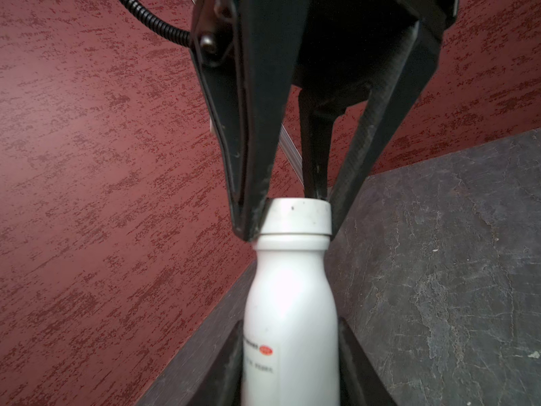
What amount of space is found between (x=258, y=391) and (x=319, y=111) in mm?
111

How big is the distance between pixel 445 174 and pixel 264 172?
470mm

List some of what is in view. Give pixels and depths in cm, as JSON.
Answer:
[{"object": "white bottle", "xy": [290, 292], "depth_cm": 7.4}, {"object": "cap", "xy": [296, 217], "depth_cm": 7.6}]

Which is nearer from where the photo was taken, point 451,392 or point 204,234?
point 451,392

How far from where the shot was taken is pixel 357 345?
7.6 centimetres

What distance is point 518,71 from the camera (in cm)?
37.1

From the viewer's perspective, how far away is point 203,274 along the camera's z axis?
0.569 meters

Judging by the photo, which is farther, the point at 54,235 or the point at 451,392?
the point at 54,235

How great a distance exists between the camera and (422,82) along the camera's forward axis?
3.03 inches

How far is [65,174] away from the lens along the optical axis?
1.475 ft

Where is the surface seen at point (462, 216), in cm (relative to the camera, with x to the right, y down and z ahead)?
(27.6, 1.8, 30.5)

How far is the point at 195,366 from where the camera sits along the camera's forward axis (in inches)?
16.33

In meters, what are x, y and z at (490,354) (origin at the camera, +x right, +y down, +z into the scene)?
(0.187, 0.120, 0.178)

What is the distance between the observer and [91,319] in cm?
44.4

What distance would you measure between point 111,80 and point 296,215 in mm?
612

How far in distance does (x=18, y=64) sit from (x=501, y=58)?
855 millimetres

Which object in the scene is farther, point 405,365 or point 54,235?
point 54,235

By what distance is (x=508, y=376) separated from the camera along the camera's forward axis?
0.162 meters
